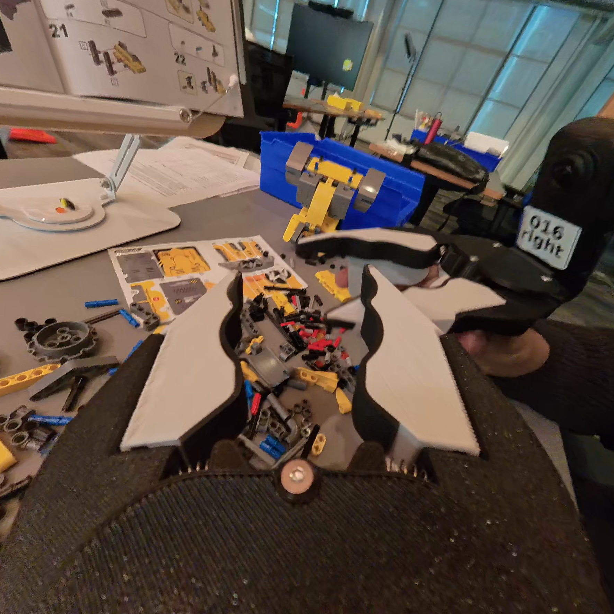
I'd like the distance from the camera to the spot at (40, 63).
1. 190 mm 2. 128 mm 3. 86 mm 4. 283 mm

1

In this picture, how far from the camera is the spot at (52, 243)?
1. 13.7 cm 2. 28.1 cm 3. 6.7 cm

2

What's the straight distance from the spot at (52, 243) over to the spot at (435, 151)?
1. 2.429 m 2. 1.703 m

2

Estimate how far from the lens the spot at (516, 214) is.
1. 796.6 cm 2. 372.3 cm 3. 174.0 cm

3

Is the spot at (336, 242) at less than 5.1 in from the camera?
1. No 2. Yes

1

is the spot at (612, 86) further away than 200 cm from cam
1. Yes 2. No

1

